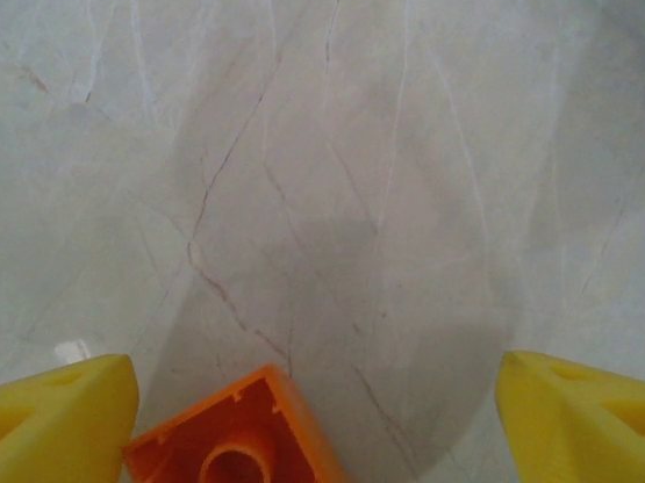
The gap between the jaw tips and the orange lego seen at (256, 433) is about 16 mm.
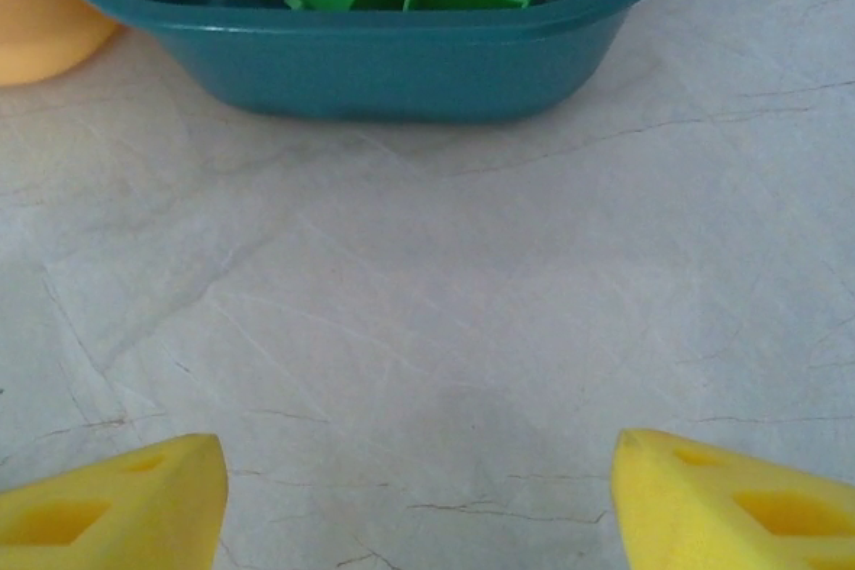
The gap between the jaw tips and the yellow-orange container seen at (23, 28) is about 176 mm.
